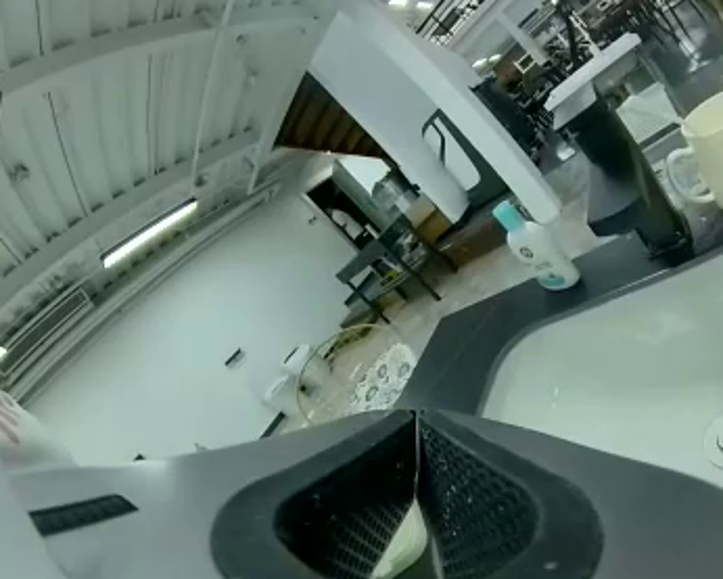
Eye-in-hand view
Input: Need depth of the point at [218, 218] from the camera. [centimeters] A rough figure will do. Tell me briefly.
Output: Looking through the camera, the point at [218, 218] is about 416 cm away.
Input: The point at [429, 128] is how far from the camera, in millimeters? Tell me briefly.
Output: The point at [429, 128] appears at a camera distance of 2715 mm.
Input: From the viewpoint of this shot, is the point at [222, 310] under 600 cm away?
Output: Yes.
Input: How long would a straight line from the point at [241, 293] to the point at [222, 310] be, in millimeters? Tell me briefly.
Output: Between the point at [241, 293] and the point at [222, 310], the distance is 330 mm.
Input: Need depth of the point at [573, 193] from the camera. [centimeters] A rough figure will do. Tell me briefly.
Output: The distance from the camera to the point at [573, 193] is 206 cm.
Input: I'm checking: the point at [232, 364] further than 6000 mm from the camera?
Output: No.
